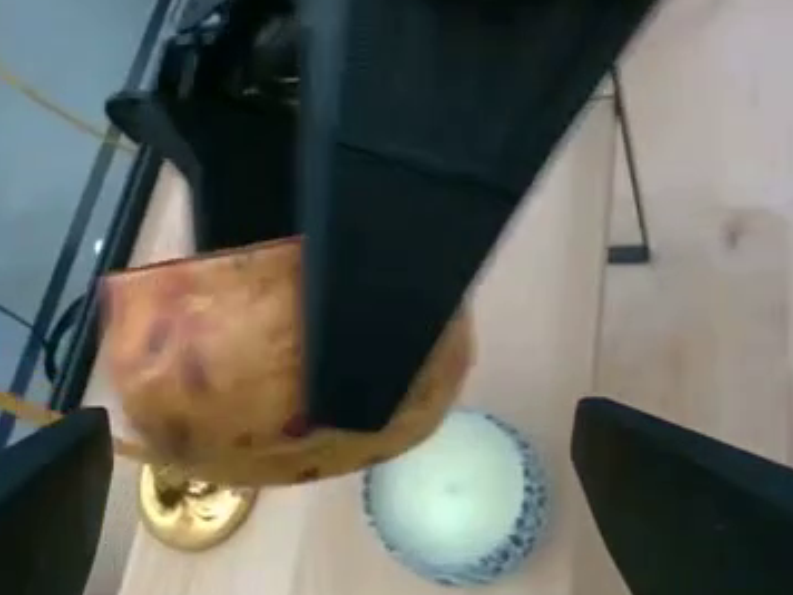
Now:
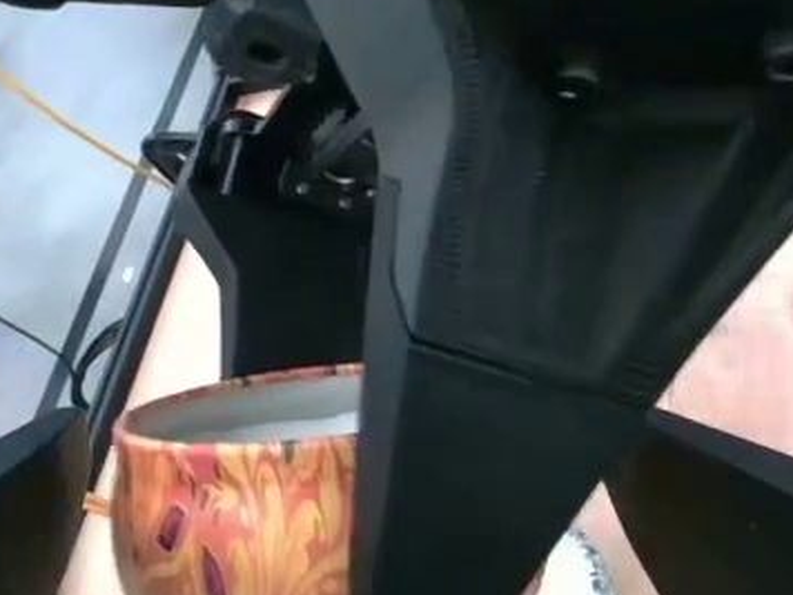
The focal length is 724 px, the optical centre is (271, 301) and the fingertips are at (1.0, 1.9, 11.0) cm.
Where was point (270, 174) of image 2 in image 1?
[223, 82]
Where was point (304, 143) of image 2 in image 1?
[249, 53]
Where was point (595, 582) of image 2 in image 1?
[526, 471]
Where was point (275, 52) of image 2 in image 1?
out of view
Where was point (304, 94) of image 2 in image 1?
[244, 4]
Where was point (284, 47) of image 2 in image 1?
out of view
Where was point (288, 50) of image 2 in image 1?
out of view
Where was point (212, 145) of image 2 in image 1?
[170, 59]
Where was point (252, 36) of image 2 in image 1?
out of view
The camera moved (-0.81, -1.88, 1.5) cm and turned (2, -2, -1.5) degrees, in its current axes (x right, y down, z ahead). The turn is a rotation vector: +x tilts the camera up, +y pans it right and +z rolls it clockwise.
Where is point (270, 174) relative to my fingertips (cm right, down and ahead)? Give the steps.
In image 1: (223, 82)
Lens distortion: small
Corrected for the turn = (223, 82) rotated by (-2, 2, 1.5) degrees = (254, 109)
Parallax in y = 109 - 174 = -65 px
Pixels from centre = 109 - 301 = -192 px
Depth = (focal length × move down - pixels from centre × move ahead) / parallax = (724 × (-1.88) - (-192) × 1.5) / (-65) = (-1361.12 - (-288)) / (-65) = -1073.12 / (-65) = 16.5 cm
Right of the camera = (x - centre x) × depth / focal length = (270 - 271) × 16.5 / 724 = 0.0 cm
Down from the camera = (y - centre y) × depth / focal length = (174 - 301) × 16.5 / 724 = -2.9 cm
From the fingertips = (right, down, depth) - fingertips = (0.0, -2.9, 16.5) - (1.0, 1.9, 11.0) = (-1.0, -4.8, 5.5) cm
Between the fingers? no
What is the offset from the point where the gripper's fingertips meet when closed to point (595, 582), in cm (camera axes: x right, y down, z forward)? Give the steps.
In image 1: (526, 471)
Lens distortion: small
Corrected for the turn = (526, 471) rotated by (-2, 2, 1.5) degrees = (552, 507)
Parallax in y = 507 - 582 = -75 px
Pixels from centre = 507 - 301 = 206 px
Depth = (focal length × move down - pixels from centre × move ahead) / parallax = (724 × (-1.88) - 206 × 1.5) / (-75) = (-1361.12 - 309) / (-75) = -1670.12 / (-75) = 22.3 cm
Right of the camera ≈ 10.1 cm
Down from the camera ≈ 8.8 cm
From the fingertips = (right, down, depth) - fingertips = (10.1, 8.8, 22.3) - (1.0, 1.9, 11.0) = (9.1, 6.9, 11.3) cm
Between the fingers? no
